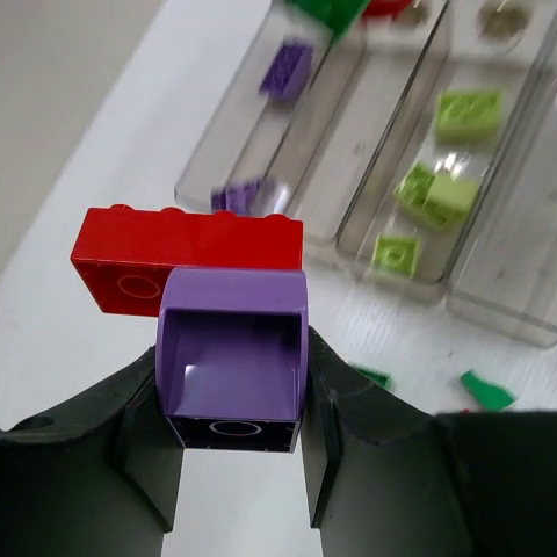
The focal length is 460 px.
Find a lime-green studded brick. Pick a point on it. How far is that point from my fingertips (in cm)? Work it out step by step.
Where the fingertips would meet: at (240, 334), depth ≈ 14.9 cm
Lime-green studded brick: at (468, 115), depth ≈ 36.0 cm
Ahead = object depth − fingertip depth = 36.0 − 14.9 = 21.1 cm
Right of the fingertips ≈ 17.4 cm
Down from the fingertips ≈ -15.2 cm
Distance = √(ahead² + right² + down²) = √(21.1² + 17.4² + (-15.2)²) = 31.3 cm
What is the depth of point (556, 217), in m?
0.334
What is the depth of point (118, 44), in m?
0.549
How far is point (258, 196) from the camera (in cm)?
41.2
